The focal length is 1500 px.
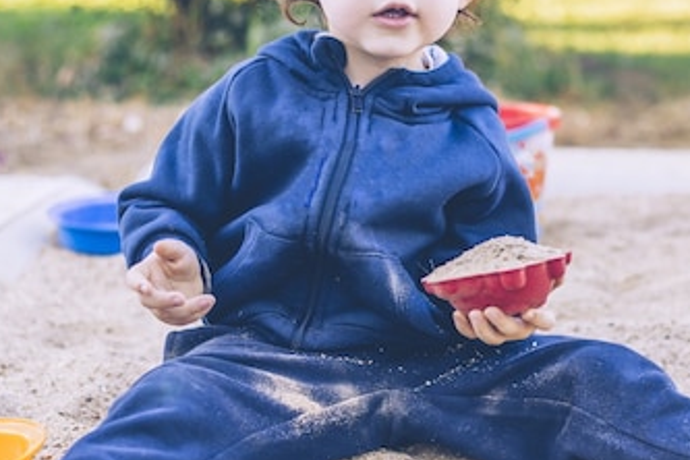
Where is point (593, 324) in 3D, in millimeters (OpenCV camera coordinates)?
(472, 179, 2826)

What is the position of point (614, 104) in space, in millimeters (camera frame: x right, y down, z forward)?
(913, -425, 5039)

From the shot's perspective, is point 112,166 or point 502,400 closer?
point 502,400

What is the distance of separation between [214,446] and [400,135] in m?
0.57

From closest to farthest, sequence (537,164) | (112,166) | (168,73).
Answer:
(537,164) < (112,166) < (168,73)

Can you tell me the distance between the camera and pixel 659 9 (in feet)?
22.3

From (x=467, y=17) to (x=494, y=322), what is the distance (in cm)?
75

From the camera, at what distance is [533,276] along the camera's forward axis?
1.96 m

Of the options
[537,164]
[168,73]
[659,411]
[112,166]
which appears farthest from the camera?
[168,73]

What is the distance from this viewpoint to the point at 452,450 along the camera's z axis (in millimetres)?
2275

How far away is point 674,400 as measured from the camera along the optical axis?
2.09m

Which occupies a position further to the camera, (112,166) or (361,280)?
(112,166)

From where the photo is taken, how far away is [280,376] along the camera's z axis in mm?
2168

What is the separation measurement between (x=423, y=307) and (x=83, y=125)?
8.86ft

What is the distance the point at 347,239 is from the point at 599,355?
0.41m

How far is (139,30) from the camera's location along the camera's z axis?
5.32 meters

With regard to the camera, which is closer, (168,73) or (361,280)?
(361,280)

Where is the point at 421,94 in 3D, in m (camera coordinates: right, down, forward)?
(0.12, -0.21, 2.29)

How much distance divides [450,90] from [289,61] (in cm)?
26

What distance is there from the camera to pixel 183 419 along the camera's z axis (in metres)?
1.99

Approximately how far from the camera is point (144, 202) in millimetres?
2279

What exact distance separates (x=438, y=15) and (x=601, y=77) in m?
3.25

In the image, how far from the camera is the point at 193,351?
2.22 metres
